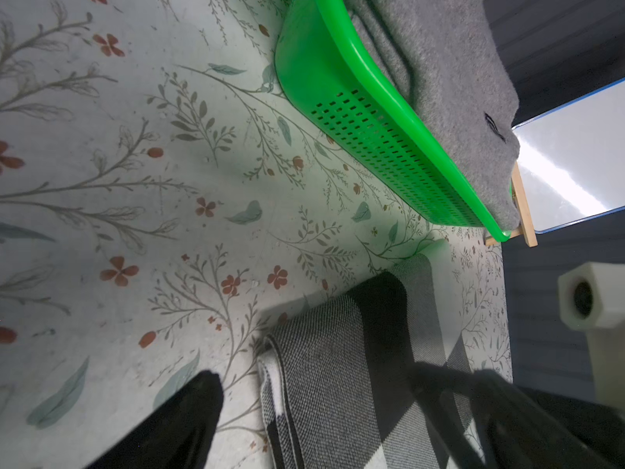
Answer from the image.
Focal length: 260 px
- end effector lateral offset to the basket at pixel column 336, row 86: Left: 4 millimeters
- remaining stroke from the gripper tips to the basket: 146 millimeters
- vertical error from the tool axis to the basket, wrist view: Up: 91 millimeters
